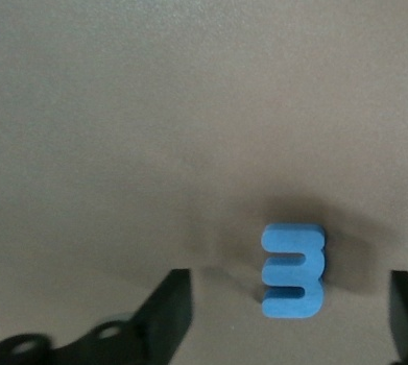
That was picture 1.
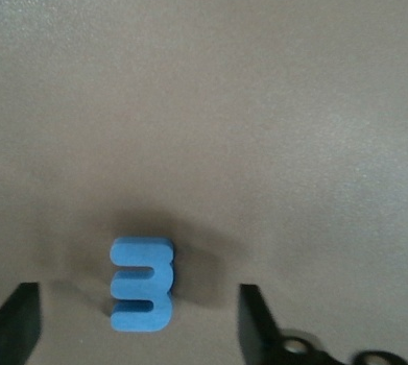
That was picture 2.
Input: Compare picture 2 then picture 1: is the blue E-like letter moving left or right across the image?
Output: Right.
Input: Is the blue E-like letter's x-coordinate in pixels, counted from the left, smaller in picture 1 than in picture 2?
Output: No.
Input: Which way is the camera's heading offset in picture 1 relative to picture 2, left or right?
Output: Left.
